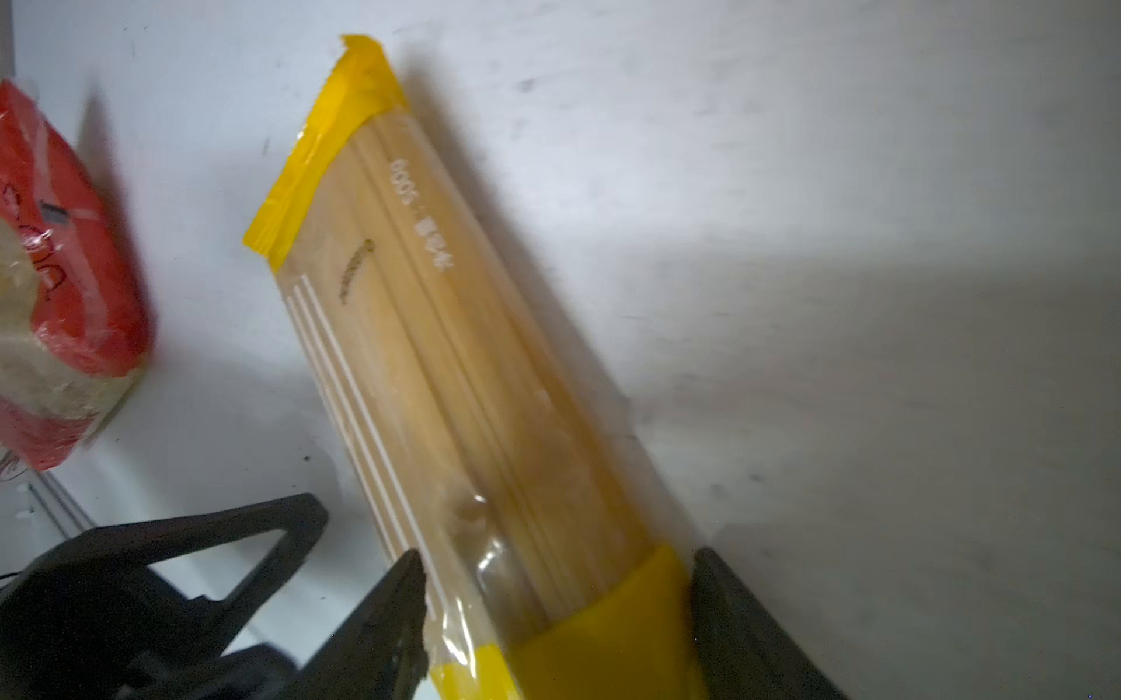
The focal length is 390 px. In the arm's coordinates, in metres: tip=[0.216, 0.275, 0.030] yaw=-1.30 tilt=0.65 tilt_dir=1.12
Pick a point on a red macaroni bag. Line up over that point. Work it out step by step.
Red macaroni bag: at (99, 319)
Where the gripper would land: (553, 568)
Error right in the picture ~ -0.288 m
Error up in the picture ~ 0.056 m
Picture right, in the arm's axes = (cos(yaw), sin(yaw)) = (cos(-1.30), sin(-1.30)) = (0.267, -0.964)
Picture up, in the arm's axes = (-sin(yaw), cos(yaw)) = (0.964, 0.267)
Move = error right * picture right + error up * picture up = -0.288 * (0.267, -0.964) + 0.056 * (0.964, 0.267) = (-0.023, 0.293) m
New position = tip + move = (0.216, 0.275) + (-0.023, 0.293) = (0.193, 0.568) m
Distance to move = sqrt((-0.023)**2 + 0.293**2) = 0.294 m
Lined up before the move (within 0.02 m)? 0.294 >= 0.02, so no
